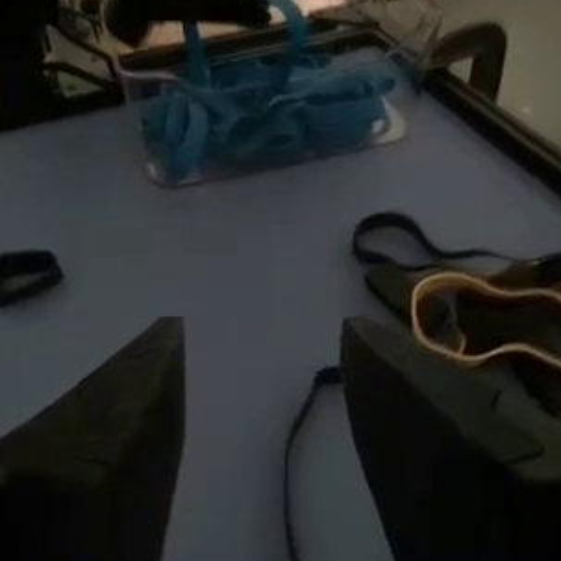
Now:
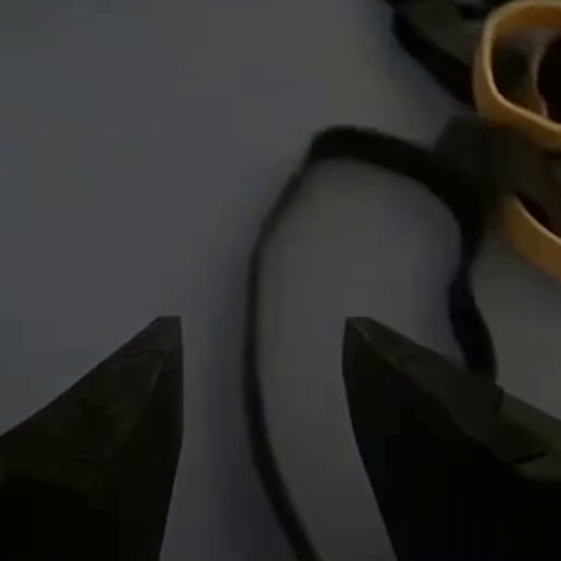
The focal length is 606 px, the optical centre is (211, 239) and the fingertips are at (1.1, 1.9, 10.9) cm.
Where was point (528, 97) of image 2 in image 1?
[450, 331]
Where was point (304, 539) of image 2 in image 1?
out of view
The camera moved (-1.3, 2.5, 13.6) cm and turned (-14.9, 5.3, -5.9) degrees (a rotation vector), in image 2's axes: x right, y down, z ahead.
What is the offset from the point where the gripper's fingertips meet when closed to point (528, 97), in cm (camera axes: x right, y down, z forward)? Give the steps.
In image 1: (450, 331)
Lens distortion: small
Without the rotation = (450, 331) rotated by (14.9, -5.3, 5.9) degrees = (383, 193)
Parallax in x = 383 - 528 = -145 px
Pixels from centre = 383 - 211 = 172 px
Depth = (focal length × move right - pixels from centre × move ahead) / parallax = (606 × (-1.3) - 172 × 13.6) / (-145) = (-787.8 - 2339.2) / (-145) = -3127 / (-145) = 21.6 cm
Right of the camera = (x - centre x) × depth / focal length = (528 - 211) × 21.6 / 606 = 11.3 cm
Down from the camera = (y - centre y) × depth / focal length = (97 - 239) × 21.6 / 606 = -5.1 cm
Offset = (right, down, depth) - fingertips = (11.3, -5.1, 21.6) - (1.1, 1.9, 10.9) = (10.2, -7.0, 10.7) cm
Between the fingers? no
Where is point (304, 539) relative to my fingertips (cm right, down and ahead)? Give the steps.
In image 1: out of view, so can't triangulate
Estimated depth ≈ 14.6 cm
Right of the camera = (x - centre x) × depth / focal length = (304 - 211) × 14.6 / 606 = 2.2 cm
Down from the camera = (y - centre y) × depth / focal length = (539 - 239) × 14.6 / 606 = 7.2 cm
Offset = (right, down, depth) - fingertips = (2.2, 7.2, 14.6) - (1.1, 1.9, 10.9) = (1.1, 5.3, 3.7) cm
Between the fingers? no
